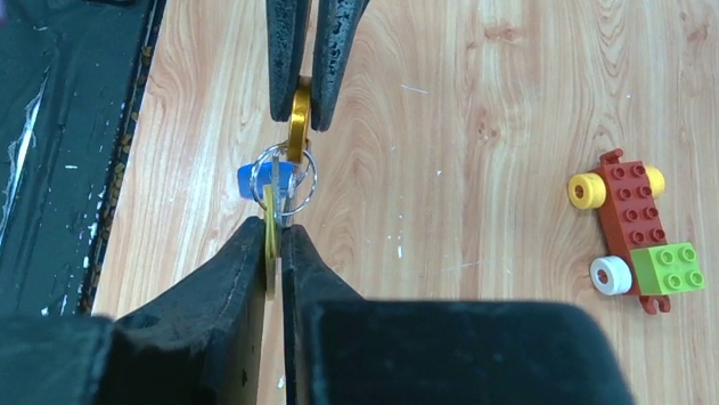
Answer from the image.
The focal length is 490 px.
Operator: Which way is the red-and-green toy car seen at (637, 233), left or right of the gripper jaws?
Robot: right
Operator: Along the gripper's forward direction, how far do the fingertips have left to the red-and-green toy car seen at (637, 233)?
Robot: 10.9 cm
